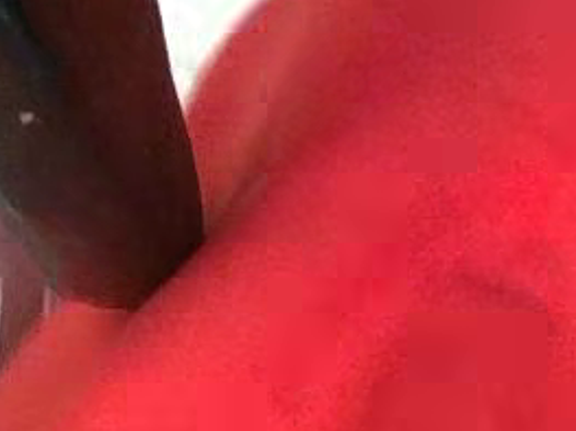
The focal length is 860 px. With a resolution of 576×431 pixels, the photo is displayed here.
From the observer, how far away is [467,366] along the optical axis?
0.266 ft

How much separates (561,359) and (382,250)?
21 mm

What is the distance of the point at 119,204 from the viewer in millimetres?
72

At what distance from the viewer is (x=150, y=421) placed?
0.238ft

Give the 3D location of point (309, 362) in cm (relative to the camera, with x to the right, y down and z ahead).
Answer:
(0.2, 1.3, 7.7)

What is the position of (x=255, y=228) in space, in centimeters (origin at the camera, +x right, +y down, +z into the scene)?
(-0.3, 0.1, 8.3)

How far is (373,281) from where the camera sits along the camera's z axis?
0.08 meters

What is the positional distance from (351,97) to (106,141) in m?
0.03

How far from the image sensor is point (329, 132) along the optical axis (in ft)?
0.29

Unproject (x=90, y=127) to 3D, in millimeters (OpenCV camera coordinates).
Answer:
(-14, -6, 65)

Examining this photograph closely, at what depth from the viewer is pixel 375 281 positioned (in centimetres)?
8.1

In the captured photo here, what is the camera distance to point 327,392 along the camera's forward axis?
7.7 centimetres

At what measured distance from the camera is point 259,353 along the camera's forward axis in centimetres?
7.6

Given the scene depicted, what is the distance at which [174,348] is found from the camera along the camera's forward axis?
7.6cm
